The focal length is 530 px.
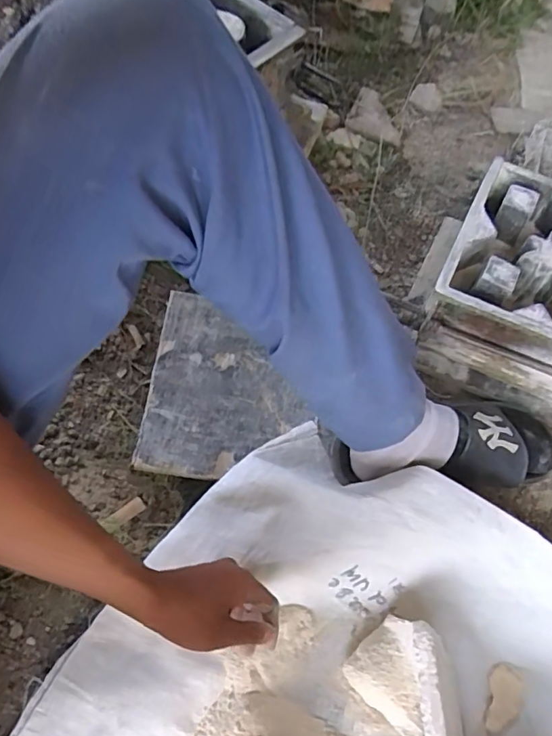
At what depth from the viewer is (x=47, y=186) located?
344 mm

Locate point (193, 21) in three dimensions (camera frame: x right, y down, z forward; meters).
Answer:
(-0.049, -0.207, 0.346)

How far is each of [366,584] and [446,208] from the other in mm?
568

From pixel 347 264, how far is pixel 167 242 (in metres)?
0.155

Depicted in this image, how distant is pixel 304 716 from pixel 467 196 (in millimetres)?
703

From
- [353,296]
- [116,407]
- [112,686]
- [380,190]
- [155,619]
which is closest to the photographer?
[155,619]

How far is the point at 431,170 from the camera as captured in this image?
34.20 inches

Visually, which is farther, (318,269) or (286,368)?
(286,368)

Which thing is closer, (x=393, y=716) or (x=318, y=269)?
(x=318, y=269)

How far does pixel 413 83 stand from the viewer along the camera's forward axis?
3.094ft

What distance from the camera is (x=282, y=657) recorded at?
55.4 centimetres

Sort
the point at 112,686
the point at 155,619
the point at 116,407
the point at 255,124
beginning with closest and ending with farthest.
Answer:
the point at 255,124, the point at 155,619, the point at 112,686, the point at 116,407

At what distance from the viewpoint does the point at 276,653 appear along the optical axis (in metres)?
0.554

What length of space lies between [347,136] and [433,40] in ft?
0.923

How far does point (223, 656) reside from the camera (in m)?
0.557

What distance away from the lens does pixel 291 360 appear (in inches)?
19.70

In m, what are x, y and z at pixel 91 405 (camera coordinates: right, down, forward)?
(-0.235, 0.051, 0.693)

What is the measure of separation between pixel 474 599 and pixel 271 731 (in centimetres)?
26.3

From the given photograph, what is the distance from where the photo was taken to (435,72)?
96.6cm

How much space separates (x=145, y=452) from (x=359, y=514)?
258 millimetres

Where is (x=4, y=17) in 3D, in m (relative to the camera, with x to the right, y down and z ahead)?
(-0.445, -0.572, 0.964)

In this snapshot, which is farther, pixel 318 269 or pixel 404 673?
pixel 404 673

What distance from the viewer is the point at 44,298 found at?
37.9 cm
